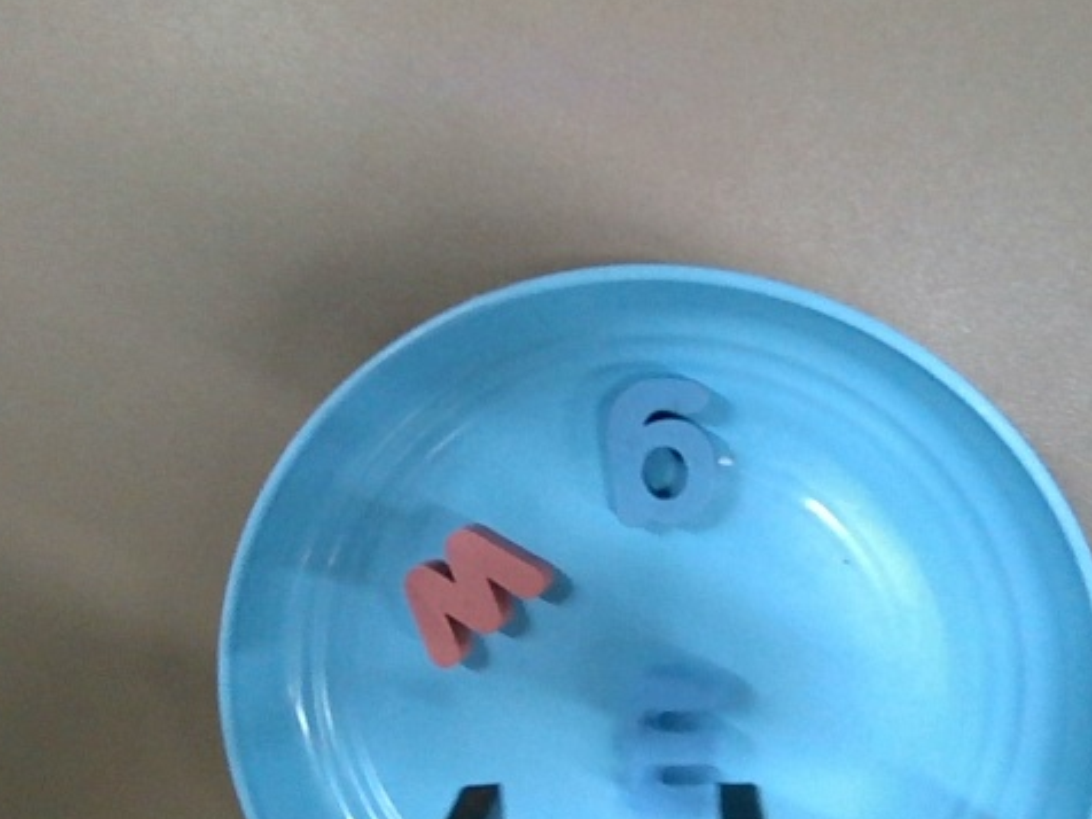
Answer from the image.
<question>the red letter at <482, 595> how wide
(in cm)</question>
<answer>The red letter at <482, 595>: about 2.1 centimetres.</answer>
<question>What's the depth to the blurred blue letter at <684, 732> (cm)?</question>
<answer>The camera is 21.3 centimetres from the blurred blue letter at <684, 732>.</answer>
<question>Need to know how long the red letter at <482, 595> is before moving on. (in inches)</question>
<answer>Roughly 1.2 inches at its longest.</answer>
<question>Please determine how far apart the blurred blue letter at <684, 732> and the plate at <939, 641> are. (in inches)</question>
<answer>Straight line: 2.5 inches.</answer>
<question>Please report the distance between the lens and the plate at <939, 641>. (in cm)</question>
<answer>It's about 20.3 centimetres away.</answer>
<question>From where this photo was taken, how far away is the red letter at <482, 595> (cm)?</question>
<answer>It's 20.5 centimetres away.</answer>
